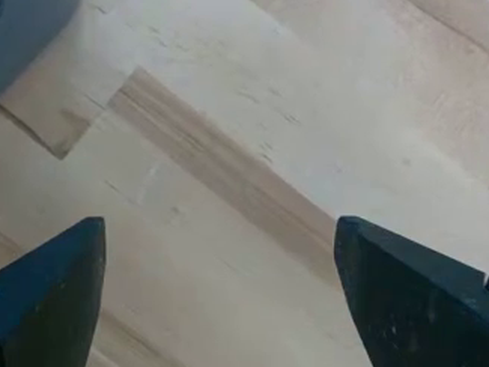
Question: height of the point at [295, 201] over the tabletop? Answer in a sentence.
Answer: Measured up from the tabletop, the point at [295, 201] is at 0 mm.

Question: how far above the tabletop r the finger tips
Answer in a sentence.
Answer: The tool tip's height over the tabletop is 66 mm.

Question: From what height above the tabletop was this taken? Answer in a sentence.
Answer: The lens's height over the tabletop is 175 mm.

